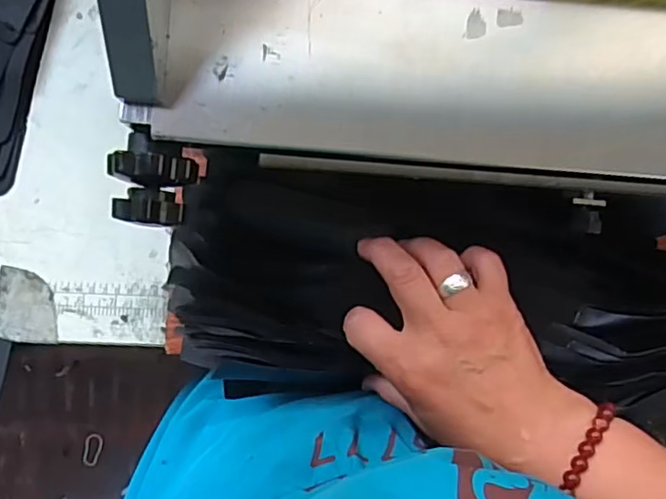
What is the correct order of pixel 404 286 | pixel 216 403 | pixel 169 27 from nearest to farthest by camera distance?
1. pixel 169 27
2. pixel 404 286
3. pixel 216 403

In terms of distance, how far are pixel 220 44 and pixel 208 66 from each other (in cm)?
1.3

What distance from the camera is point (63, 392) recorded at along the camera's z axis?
3.864 feet

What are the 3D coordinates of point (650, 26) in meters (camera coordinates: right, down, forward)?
(0.165, -0.116, 0.322)

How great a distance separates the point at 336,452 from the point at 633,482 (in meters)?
0.149

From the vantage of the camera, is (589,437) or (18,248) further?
(18,248)

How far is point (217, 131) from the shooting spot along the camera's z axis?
30.3 centimetres

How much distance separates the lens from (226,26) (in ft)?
0.997

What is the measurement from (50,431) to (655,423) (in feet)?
3.801

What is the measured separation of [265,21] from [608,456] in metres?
0.273

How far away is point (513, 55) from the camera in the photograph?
308mm

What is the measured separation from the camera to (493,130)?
311mm

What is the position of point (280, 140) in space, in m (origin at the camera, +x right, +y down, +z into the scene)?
(-0.026, -0.054, 0.309)

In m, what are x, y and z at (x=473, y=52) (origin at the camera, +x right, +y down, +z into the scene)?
(0.070, -0.098, 0.307)

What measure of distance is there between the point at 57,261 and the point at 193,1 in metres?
0.273

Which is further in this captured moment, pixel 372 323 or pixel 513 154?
pixel 372 323

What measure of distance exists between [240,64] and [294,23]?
0.110 ft

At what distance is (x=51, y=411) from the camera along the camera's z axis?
1.176m

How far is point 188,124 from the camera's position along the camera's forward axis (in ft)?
0.990

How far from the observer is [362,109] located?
1.021ft

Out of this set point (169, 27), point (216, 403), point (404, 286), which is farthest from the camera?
point (216, 403)

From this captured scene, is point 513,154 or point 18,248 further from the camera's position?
point 18,248

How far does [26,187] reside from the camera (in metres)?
0.491
